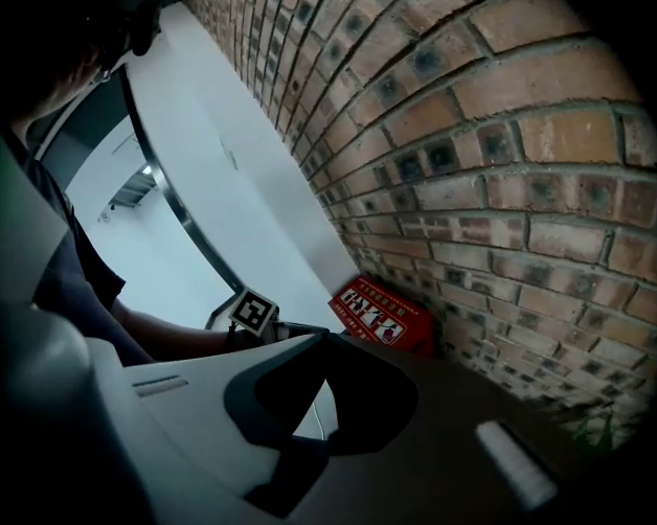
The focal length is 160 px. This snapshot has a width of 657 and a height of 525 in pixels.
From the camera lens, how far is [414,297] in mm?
488

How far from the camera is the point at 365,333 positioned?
1.471ft

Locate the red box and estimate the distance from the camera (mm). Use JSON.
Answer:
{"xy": [381, 318], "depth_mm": 455}

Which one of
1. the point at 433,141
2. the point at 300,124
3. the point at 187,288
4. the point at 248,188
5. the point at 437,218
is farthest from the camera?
the point at 187,288

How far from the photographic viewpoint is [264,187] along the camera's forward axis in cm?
58.2

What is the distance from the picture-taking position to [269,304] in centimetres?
26.0

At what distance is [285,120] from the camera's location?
398mm

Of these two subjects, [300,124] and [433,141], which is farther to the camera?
[300,124]

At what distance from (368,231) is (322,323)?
28.45 inches

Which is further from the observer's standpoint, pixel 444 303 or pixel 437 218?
pixel 444 303

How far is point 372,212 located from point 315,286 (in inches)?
23.42

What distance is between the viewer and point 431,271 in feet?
1.14

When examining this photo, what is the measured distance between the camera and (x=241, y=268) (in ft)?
2.35

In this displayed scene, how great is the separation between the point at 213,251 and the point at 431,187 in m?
0.83

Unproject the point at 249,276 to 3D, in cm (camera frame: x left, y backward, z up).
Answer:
(39.3, -74.1, -7.1)

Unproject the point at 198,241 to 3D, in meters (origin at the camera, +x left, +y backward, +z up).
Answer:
(0.598, -0.605, 0.096)

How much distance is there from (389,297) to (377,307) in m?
0.05

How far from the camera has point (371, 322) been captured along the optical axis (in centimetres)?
46.4
